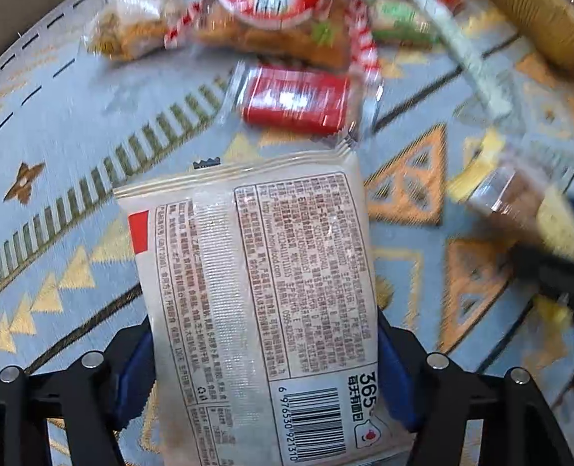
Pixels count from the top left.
Query: Depth estimate for the patterned tablecloth @ (28, 262), please. Give it in inches. Answer in JSON.
Result: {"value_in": 5.9}
Query: Depth estimate for the white bread packet @ (258, 301), please. Give it in inches. Answer in JSON.
Result: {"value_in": 3.9}
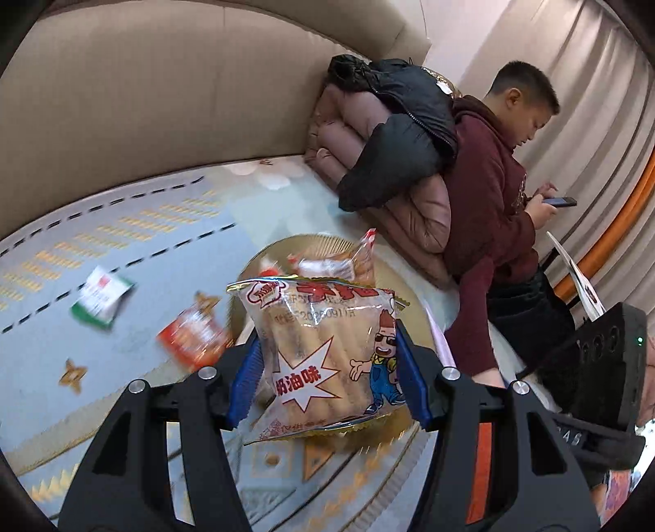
Query: Depth estimate for the surface at (358, 162), please. Give it in inches. Answer in JSON.
Result: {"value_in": 18.6}
Query: Depth estimate for the surface at (144, 231), please. Give it in inches. Answer in JSON.
Result: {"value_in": 11.9}
